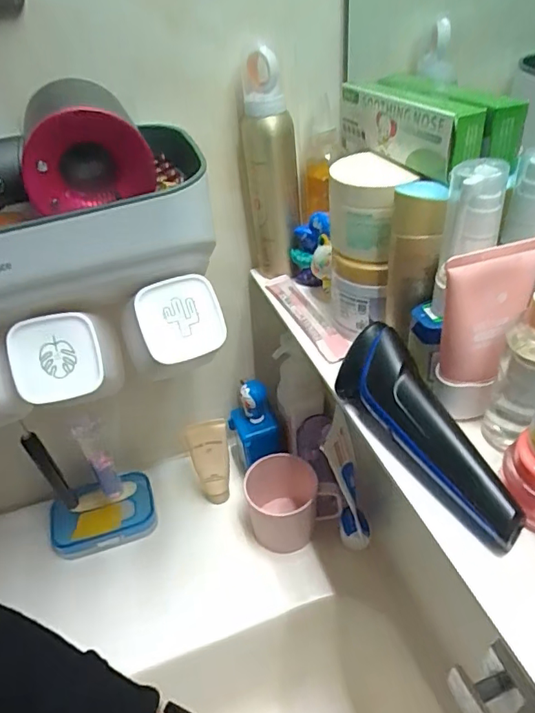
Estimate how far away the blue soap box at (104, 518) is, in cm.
58.6
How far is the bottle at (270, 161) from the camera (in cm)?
46.6
